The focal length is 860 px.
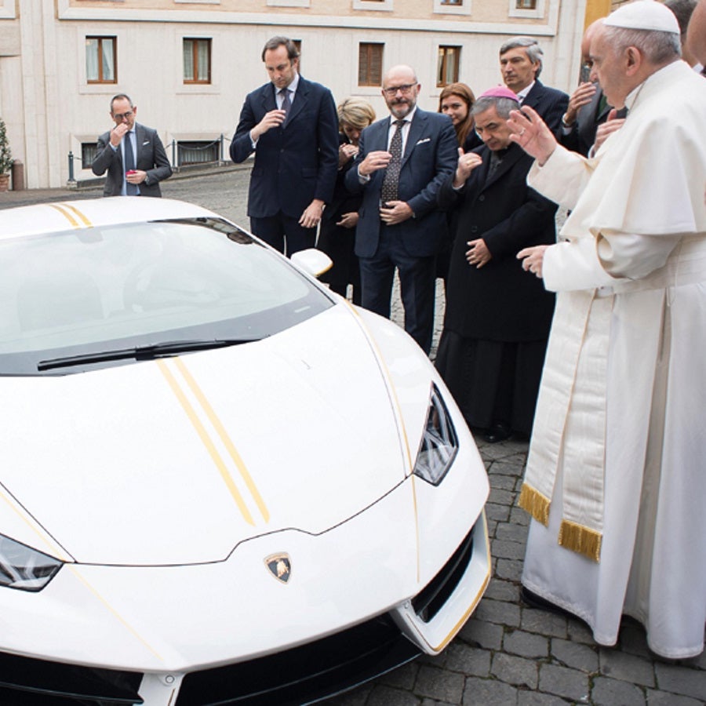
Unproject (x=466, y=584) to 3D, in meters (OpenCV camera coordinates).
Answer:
(0.35, 0.71, 2.67)

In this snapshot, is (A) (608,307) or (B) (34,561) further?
(A) (608,307)

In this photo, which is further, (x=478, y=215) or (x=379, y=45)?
(x=379, y=45)

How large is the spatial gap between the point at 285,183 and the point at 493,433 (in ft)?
8.24

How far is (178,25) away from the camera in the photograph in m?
25.8

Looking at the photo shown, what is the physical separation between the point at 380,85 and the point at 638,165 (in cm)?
2601

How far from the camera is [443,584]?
2.54 m

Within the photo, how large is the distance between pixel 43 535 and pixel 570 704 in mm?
1591

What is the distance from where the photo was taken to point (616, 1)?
932 inches

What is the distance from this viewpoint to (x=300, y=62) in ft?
88.0

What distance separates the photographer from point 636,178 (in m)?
2.47

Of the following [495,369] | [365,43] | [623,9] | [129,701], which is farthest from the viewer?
[365,43]

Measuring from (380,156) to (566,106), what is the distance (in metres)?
1.22

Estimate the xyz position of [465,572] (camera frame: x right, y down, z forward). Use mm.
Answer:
(353, 687, 2709)

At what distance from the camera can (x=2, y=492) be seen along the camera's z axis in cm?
234

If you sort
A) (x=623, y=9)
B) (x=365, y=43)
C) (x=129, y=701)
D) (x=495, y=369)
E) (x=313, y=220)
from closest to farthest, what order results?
(x=129, y=701), (x=623, y=9), (x=495, y=369), (x=313, y=220), (x=365, y=43)

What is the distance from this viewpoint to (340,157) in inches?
248

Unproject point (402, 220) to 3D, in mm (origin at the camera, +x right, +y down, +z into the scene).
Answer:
(306, -830, 5391)

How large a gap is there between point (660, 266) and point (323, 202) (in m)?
3.83

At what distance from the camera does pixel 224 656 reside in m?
2.08

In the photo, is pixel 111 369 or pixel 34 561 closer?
pixel 34 561

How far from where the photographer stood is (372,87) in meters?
27.6

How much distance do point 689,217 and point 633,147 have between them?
258 millimetres
